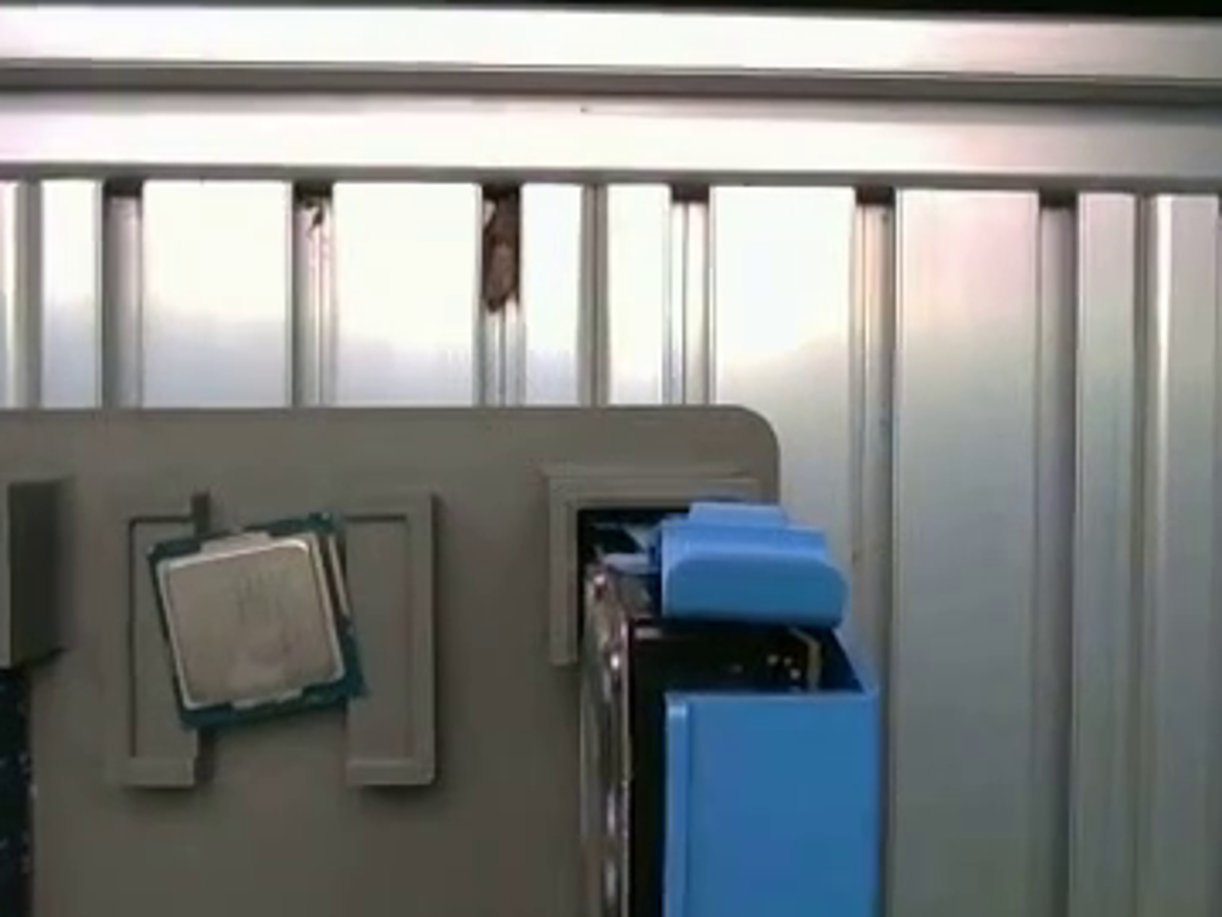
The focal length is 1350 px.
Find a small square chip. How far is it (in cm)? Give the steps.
Position in the image: (252, 602)
Opposite edges: (168, 638), (349, 605)
Size in the image = √((349 − 168)² + (638 − 605)²) = 184 px
Actual size ≈ 3.6 cm
Depth = focal length × actual size ÷ size in the image = 1350 × 3.6 ÷ 184 = 26.4 cm
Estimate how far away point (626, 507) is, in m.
0.267
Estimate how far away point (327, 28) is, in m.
0.283
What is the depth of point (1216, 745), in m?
0.293
